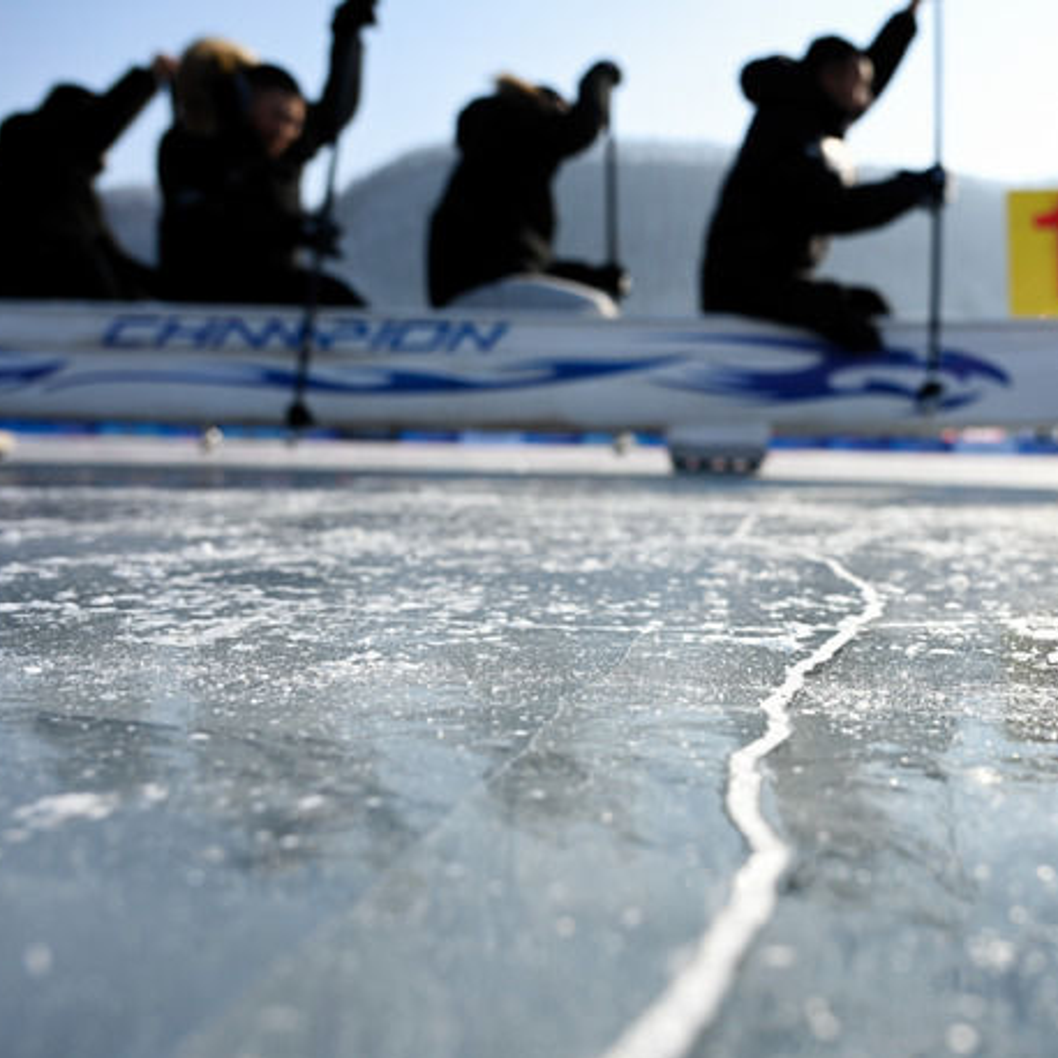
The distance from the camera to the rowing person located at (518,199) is fifteen feet.
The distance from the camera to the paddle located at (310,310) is fourteen feet.
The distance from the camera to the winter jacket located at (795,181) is fourteen feet.
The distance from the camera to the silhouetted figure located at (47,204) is fifteen feet.
